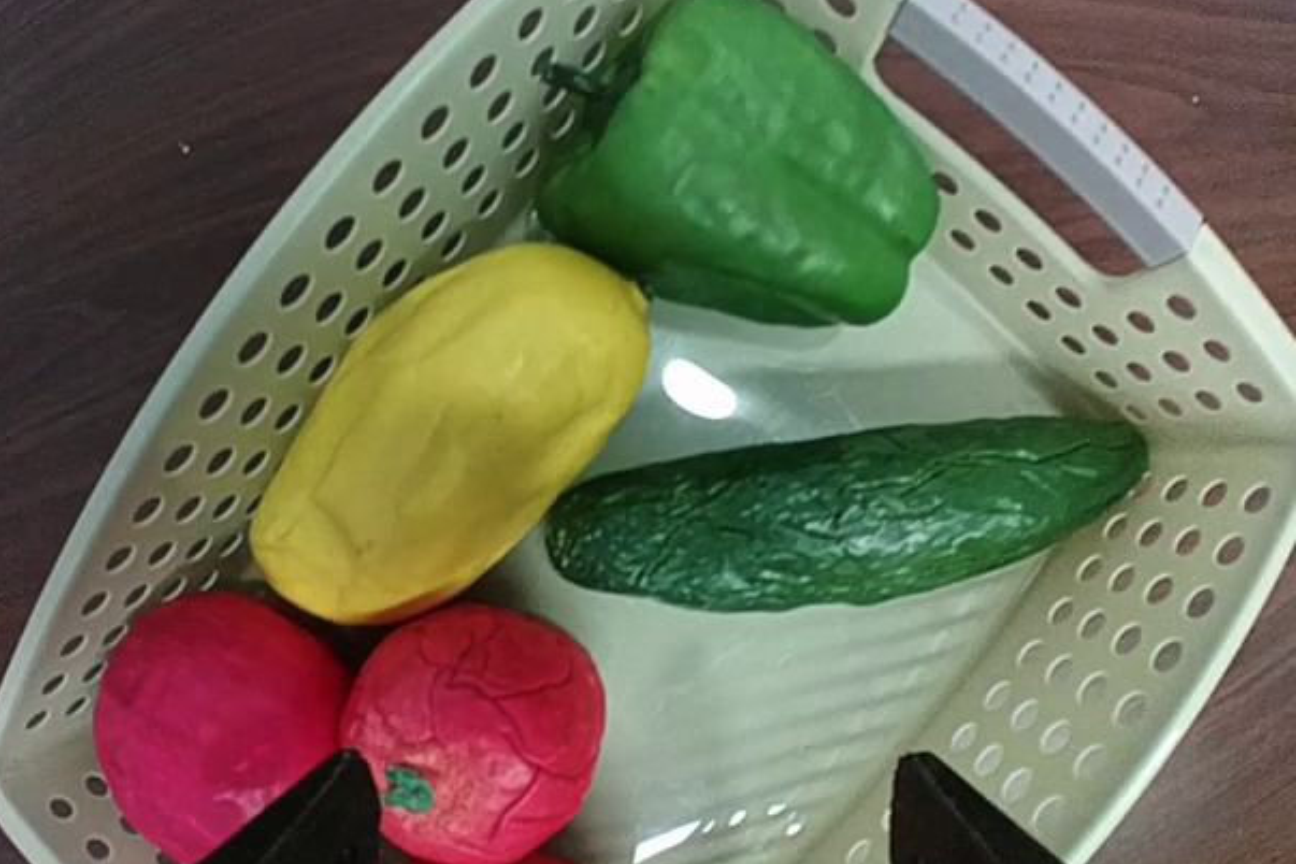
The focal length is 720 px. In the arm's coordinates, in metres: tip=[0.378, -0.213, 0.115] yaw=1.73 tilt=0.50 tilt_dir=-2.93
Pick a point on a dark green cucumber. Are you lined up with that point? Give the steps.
Dark green cucumber: pixel (845, 510)
Going straight down, the gripper lands at: (644, 640)
Gap right in the image ~ 0.046 m
Gap up in the image ~ 0.038 m
Image right, in the arm's axes = (cos(yaw), sin(yaw)) = (cos(1.73), sin(1.73)) = (-0.159, 0.987)
Image up, in the arm's axes = (-sin(yaw), cos(yaw)) = (-0.987, -0.159)
Move = gap right * image right + gap up * image up = 0.046 * (-0.159, 0.987) + 0.038 * (-0.987, -0.159) = (-0.045, 0.039) m
New position = tip + move = (0.378, -0.213) + (-0.045, 0.039) = (0.333, -0.174) m
Distance to move = sqrt((-0.045)**2 + 0.039**2) = 0.060 m
Lined up (within 0.02 m)? 0.060 >= 0.02, so no
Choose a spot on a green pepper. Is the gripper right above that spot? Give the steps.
Green pepper: pixel (749, 155)
Going straight down, the gripper lands at: (644, 640)
Gap right in the image ~ 0.021 m
Gap up in the image ~ 0.108 m
Image right, in the arm's axes = (cos(yaw), sin(yaw)) = (cos(1.73), sin(1.73)) = (-0.159, 0.987)
Image up, in the arm's axes = (-sin(yaw), cos(yaw)) = (-0.987, -0.159)
Move = gap right * image right + gap up * image up = 0.021 * (-0.159, 0.987) + 0.108 * (-0.987, -0.159) = (-0.110, 0.004) m
New position = tip + move = (0.378, -0.213) + (-0.110, 0.004) = (0.268, -0.209) m
Distance to move = sqrt((-0.110)**2 + 0.004**2) = 0.110 m
Lined up (within 0.02 m)? 0.110 >= 0.02, so no
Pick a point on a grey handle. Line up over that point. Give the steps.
Grey handle: pixel (1049, 89)
Going straight down, the gripper lands at: (644, 640)
Gap right in the image ~ 0.083 m
Gap up in the image ~ 0.121 m
Image right, in the arm's axes = (cos(yaw), sin(yaw)) = (cos(1.73), sin(1.73)) = (-0.159, 0.987)
Image up, in the arm's axes = (-sin(yaw), cos(yaw)) = (-0.987, -0.159)
Move = gap right * image right + gap up * image up = 0.083 * (-0.159, 0.987) + 0.121 * (-0.987, -0.159) = (-0.133, 0.063) m
New position = tip + move = (0.378, -0.213) + (-0.133, 0.063) = (0.245, -0.150) m
Distance to move = sqrt((-0.133)**2 + 0.063**2) = 0.147 m
Already lined up (within 0.02 m)? 0.147 >= 0.02, so no
